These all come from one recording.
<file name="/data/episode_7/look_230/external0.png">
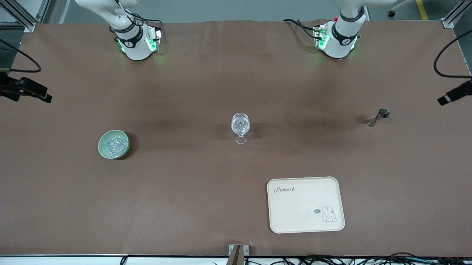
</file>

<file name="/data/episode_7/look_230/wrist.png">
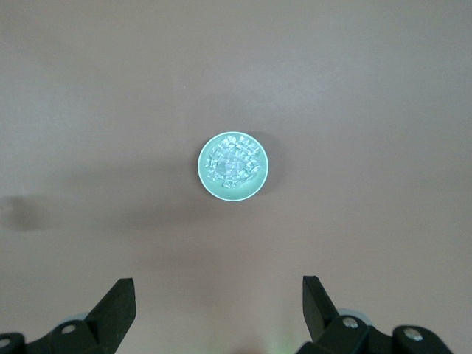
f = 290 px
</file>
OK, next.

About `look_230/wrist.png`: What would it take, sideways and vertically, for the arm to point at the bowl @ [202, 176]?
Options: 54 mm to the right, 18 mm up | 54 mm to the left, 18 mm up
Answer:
54 mm to the left, 18 mm up
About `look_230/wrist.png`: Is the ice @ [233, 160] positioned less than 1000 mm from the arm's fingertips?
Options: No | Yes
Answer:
Yes
